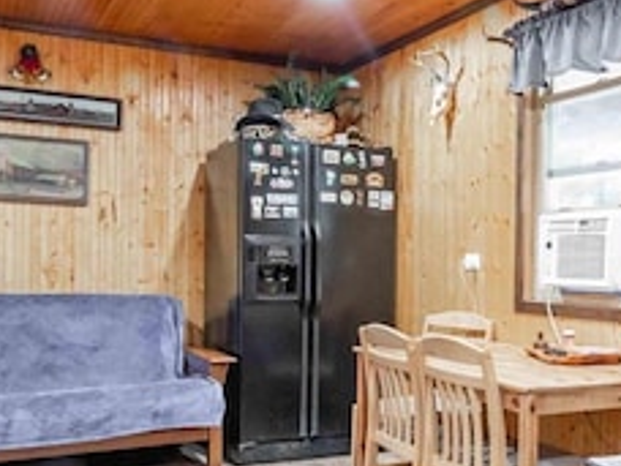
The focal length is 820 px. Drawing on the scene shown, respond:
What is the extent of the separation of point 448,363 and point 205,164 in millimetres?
2861

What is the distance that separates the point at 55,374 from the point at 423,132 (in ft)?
8.06

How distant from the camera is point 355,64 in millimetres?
5610

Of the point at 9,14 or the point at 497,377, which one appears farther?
the point at 9,14

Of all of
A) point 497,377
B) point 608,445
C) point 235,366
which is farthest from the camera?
point 235,366

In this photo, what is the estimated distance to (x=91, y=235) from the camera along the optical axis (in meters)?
5.13

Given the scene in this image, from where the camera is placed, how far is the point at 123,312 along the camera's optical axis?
4825 mm

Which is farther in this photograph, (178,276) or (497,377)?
(178,276)

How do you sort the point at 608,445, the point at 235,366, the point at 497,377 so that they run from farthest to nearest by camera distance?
the point at 235,366 > the point at 608,445 > the point at 497,377

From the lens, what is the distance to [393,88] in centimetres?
515

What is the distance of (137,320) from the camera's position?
482cm

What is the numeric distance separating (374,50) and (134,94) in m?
1.53

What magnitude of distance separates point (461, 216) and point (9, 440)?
2469mm

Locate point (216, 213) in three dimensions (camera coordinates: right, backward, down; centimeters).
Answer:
(-54, -503, -11)

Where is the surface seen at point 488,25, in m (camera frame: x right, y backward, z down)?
(0.93, -4.16, -1.06)

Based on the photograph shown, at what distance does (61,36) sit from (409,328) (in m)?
2.71

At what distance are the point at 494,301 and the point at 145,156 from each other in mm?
2445

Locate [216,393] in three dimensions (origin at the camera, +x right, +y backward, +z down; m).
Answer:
(-0.47, -4.32, 0.85)

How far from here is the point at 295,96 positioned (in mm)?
5141

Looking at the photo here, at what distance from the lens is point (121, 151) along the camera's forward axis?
5.22m

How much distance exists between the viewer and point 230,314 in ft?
15.5

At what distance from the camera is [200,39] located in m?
5.24

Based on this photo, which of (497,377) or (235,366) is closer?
(497,377)
